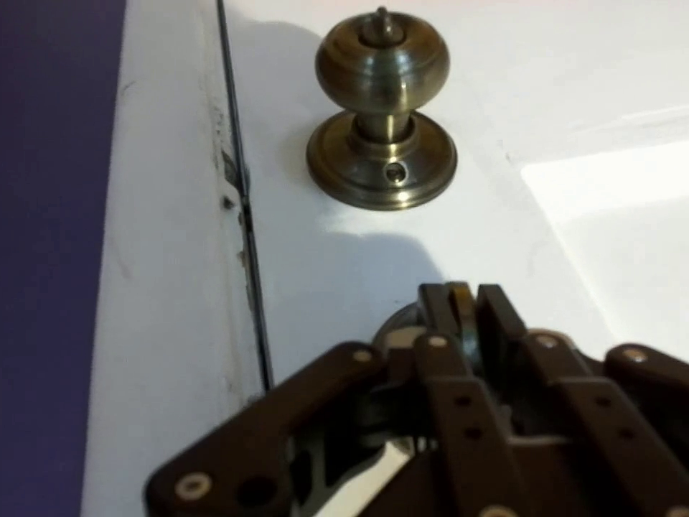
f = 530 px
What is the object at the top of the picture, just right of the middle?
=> A round brass door knob
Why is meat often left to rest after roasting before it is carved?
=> Resting helps the meat keep more of its juices when it is cut.
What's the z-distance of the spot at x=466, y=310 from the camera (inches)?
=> 6.1 in
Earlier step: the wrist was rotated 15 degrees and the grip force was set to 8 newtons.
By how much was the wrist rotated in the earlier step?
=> The wrist was rotated 15 degrees.
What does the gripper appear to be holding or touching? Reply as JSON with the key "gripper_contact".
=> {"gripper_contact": "the turn piece of a lock with a round plate"}
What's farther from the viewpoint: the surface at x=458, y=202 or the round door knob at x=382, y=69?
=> The surface at x=458, y=202
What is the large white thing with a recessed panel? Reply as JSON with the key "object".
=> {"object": "door"}
